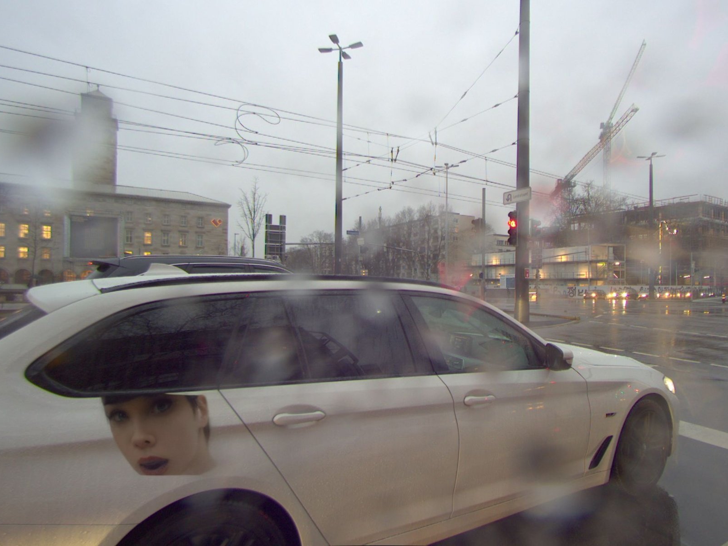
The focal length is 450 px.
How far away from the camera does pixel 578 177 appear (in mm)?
13769

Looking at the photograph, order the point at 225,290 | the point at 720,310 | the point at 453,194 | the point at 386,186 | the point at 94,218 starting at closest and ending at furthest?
the point at 225,290, the point at 453,194, the point at 386,186, the point at 720,310, the point at 94,218

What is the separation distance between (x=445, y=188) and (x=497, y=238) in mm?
2376

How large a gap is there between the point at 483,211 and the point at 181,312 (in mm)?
14144

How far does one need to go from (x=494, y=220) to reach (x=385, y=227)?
30.1 feet

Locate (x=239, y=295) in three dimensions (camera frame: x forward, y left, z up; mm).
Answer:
(2049, 559, -101)

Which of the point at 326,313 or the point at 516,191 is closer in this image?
the point at 326,313

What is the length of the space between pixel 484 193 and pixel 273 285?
13846mm

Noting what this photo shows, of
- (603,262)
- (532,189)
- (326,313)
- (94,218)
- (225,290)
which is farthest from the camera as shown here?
(603,262)

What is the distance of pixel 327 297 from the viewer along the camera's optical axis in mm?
2321

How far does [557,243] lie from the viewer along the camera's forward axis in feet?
257

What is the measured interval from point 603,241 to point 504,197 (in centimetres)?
7071

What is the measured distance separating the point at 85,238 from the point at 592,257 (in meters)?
70.8

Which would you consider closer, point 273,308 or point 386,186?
point 273,308

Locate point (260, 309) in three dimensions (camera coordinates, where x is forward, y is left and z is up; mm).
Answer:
(2107, 481, -162)

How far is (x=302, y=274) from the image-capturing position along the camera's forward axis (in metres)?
2.26

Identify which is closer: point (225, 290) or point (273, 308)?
point (225, 290)

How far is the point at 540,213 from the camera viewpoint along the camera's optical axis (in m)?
14.3

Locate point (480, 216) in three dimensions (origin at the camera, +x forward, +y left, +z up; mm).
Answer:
(16115, -4222, 1973)

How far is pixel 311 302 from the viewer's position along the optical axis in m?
2.22

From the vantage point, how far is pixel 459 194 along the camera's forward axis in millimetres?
15070

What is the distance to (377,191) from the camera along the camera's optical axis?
2333cm

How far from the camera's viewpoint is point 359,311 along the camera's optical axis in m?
2.37
